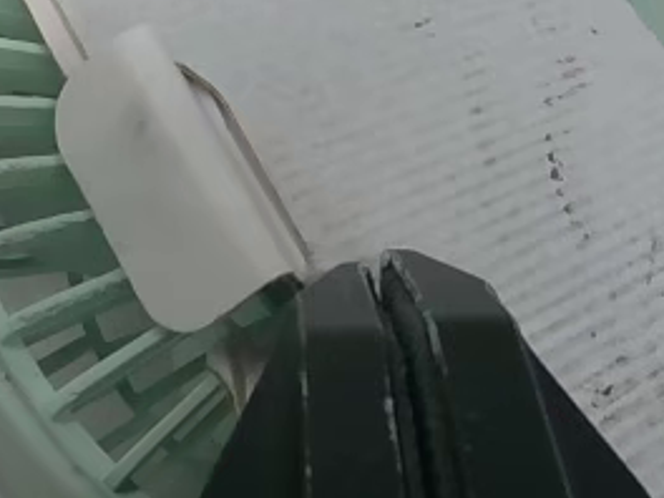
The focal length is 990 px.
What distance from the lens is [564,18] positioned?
135 millimetres

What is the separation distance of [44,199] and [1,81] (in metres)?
0.016

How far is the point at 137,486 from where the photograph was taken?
10.0 cm

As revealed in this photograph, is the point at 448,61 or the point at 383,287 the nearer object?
the point at 383,287

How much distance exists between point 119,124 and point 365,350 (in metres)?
0.054

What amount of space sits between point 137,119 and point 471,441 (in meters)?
0.064

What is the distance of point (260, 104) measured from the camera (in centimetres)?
10.5

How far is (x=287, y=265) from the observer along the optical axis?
0.113 meters

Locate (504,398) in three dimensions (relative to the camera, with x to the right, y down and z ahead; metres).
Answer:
(0.011, 0.010, 0.067)

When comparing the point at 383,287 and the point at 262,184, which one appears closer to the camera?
the point at 383,287

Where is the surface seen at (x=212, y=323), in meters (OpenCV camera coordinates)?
(-0.014, 0.008, 0.111)

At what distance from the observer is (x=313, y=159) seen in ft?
0.342

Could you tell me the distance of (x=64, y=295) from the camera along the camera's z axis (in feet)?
0.342

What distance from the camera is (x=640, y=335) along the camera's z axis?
0.364ft

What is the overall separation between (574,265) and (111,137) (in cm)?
5.5

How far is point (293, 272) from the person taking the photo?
11.2 cm

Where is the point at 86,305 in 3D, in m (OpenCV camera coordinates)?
(-0.027, 0.006, 0.107)

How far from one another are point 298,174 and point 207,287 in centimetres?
1.7

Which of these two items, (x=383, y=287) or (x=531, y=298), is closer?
(x=383, y=287)

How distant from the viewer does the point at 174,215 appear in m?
0.112
